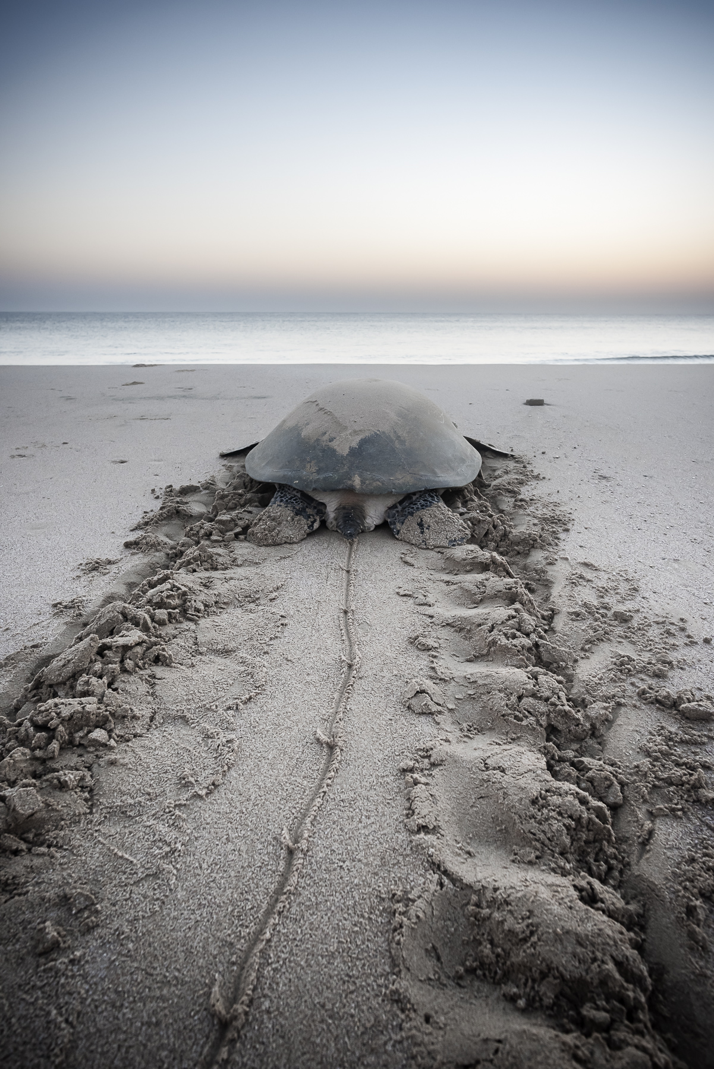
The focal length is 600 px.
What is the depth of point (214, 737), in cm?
120.7
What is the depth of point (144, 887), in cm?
98.1
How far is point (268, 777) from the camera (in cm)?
113.7
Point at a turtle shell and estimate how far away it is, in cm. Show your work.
Location: (365, 443)
Opposite edges: (252, 449), (468, 443)
Apparent size = sqrt((468 - 252)^2 + (449 - 443)^2) = 216 px
Actual size: about 75.0 cm
Depth = focal length * actual size / apparent size = 600 * 75.0 / 216 = 208.3 cm
